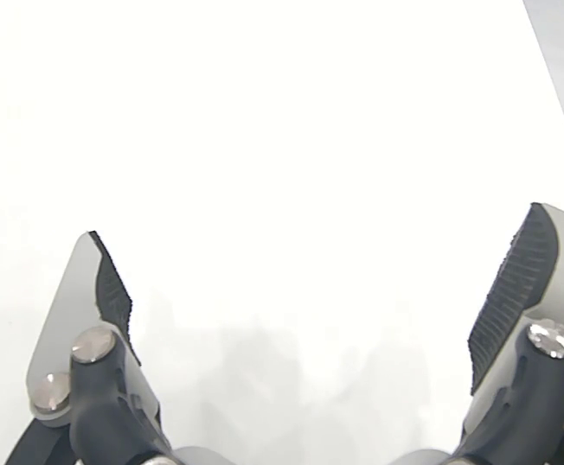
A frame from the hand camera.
**Let me check the distance from point [207, 198] to point [173, 73]. In centimeters, please.**
9.6 centimeters

**Let me check the distance from point [19, 226] to point [256, 26]. In centimeters, please.**
19.0 centimeters

**Let me check the distance from point [451, 443] to point [4, 241]. In centimeters, please.**
21.8 centimeters

**Tell me how far into the scene point [207, 198] sits, measured from the camera. In centimeters, please.**
22.1 centimeters

**Depth-wise, which is further back, point [256, 26] or point [442, 315]?**
point [256, 26]

**point [19, 226] further from lens than point [173, 73]
True or false?**
false

